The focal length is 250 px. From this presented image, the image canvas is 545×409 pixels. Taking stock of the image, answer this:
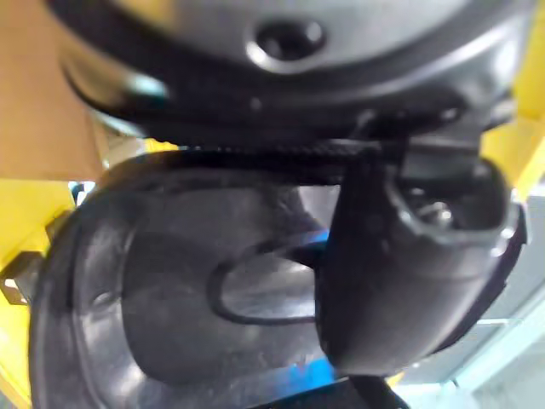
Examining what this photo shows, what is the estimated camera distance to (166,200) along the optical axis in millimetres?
64

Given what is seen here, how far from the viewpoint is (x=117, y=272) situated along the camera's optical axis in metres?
0.068

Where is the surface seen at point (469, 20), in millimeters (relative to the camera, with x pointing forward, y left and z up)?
(43, -31, 33)

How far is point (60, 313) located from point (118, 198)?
0.031 metres

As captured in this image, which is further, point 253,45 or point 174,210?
point 174,210

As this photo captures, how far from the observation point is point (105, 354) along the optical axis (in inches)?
2.64

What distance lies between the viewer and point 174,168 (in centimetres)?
5.7

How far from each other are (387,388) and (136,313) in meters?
0.067

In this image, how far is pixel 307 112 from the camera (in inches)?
1.79

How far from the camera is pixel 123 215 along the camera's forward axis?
0.063 m

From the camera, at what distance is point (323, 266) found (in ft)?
0.184

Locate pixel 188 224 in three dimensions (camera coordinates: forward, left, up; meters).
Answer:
(0.067, 0.025, -0.002)

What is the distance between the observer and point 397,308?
4.5 cm

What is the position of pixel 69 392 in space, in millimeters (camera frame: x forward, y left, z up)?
(59, 51, -42)

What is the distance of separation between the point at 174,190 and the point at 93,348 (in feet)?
0.153

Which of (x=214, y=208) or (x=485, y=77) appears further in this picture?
(x=214, y=208)

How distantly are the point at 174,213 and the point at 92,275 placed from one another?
26 millimetres

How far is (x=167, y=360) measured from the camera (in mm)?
75

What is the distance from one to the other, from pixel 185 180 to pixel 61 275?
0.038m

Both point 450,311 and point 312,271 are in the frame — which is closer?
point 450,311

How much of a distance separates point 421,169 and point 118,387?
0.091m
